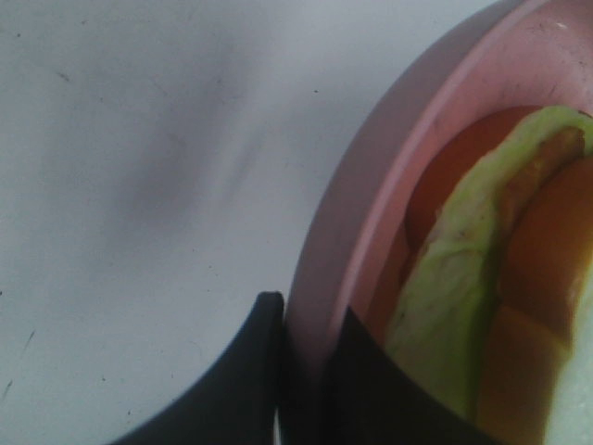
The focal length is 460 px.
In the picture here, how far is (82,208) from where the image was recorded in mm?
221

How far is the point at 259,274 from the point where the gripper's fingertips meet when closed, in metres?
0.17

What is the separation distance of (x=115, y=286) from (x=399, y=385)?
7.60 inches

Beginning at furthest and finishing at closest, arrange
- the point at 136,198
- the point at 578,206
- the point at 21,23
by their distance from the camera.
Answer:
the point at 136,198 > the point at 21,23 > the point at 578,206

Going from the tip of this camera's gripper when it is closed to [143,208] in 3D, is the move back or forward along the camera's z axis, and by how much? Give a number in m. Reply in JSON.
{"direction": "forward", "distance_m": 0.118}

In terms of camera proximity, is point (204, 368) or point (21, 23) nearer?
point (21, 23)

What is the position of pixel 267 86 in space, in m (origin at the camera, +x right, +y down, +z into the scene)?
(-0.017, -0.069, 0.272)

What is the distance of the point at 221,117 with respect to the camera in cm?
25.8

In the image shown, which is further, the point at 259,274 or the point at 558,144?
the point at 259,274

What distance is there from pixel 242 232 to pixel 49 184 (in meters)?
0.10

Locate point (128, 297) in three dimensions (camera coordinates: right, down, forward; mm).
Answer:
(-86, 48, 239)

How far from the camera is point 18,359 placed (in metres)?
0.21

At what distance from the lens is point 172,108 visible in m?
0.24

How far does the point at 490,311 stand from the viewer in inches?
4.86

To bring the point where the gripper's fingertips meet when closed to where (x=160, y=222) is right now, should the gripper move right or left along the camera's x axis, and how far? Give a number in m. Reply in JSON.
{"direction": "left", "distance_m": 0.072}

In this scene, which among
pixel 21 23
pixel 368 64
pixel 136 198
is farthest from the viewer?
pixel 368 64

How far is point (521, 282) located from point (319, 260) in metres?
0.06

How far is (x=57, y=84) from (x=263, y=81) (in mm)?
108

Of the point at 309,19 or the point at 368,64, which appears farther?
the point at 368,64

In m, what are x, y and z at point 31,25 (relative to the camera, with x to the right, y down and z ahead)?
(-0.114, -0.077, 0.201)

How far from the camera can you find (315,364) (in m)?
0.09

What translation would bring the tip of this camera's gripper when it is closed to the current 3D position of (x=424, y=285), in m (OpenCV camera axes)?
(0.034, -0.010, 0.004)

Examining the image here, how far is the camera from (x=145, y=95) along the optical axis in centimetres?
23.3

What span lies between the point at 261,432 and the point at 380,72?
29.7 cm

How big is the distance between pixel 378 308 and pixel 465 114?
61 mm

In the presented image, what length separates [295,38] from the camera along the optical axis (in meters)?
0.28

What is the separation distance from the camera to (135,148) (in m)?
0.23
